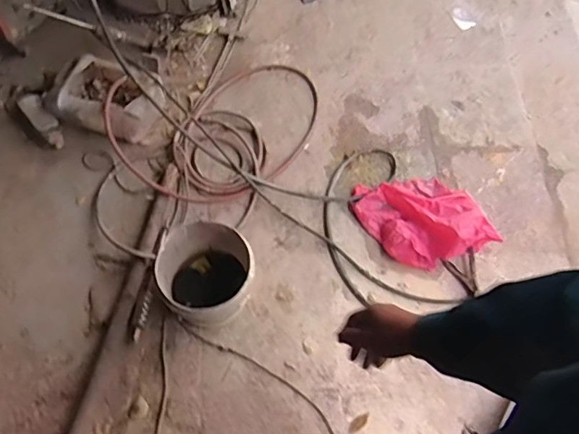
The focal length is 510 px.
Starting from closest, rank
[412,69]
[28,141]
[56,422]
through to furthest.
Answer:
[56,422] → [28,141] → [412,69]

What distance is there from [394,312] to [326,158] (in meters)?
1.11

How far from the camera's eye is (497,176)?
68.25 inches

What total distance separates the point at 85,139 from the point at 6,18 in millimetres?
493

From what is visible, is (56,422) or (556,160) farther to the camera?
(556,160)

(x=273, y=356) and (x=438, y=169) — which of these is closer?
(x=273, y=356)

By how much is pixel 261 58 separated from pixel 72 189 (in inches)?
32.66

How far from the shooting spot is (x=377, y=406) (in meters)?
1.43

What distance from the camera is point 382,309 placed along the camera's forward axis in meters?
0.69

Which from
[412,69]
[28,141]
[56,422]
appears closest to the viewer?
[56,422]

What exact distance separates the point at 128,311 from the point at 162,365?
0.19m

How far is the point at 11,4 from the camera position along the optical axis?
169.6 centimetres

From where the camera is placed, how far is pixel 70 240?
1.58 meters

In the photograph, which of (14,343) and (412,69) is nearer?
(14,343)

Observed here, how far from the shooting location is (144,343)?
1455mm

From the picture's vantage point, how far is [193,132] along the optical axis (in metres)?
1.65

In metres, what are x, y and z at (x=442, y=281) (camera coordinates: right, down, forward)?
(0.476, 0.201, 1.589)

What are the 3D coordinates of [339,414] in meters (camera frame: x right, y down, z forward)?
(0.137, 0.550, 1.418)

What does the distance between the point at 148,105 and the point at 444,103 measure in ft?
3.45

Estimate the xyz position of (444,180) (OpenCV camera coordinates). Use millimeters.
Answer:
(527, -124, 1727)

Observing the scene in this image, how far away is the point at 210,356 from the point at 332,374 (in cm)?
35.5

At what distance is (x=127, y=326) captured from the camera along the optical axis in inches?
57.53

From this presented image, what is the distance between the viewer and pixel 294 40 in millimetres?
1928
